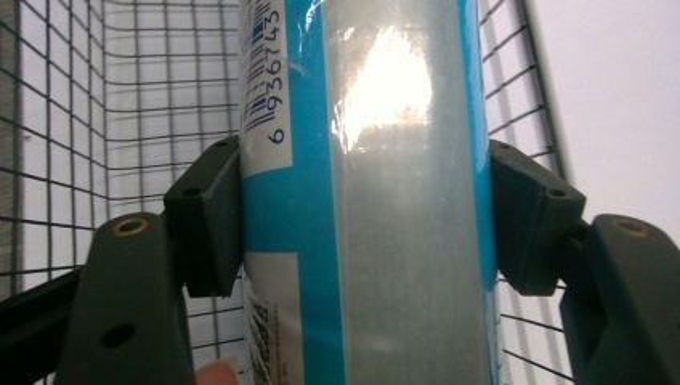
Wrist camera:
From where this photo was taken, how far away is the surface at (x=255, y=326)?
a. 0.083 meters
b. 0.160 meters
a. 0.083 meters

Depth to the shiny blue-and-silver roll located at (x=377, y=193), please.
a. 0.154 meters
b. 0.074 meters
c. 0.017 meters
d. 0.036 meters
b. 0.074 meters

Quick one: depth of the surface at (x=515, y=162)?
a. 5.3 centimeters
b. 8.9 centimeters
b. 8.9 centimeters

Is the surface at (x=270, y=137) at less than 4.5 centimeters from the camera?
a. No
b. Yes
a. No

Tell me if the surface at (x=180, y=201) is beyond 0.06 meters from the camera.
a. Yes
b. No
a. Yes

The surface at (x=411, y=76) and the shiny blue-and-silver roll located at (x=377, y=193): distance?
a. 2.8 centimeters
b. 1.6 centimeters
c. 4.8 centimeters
a. 2.8 centimeters

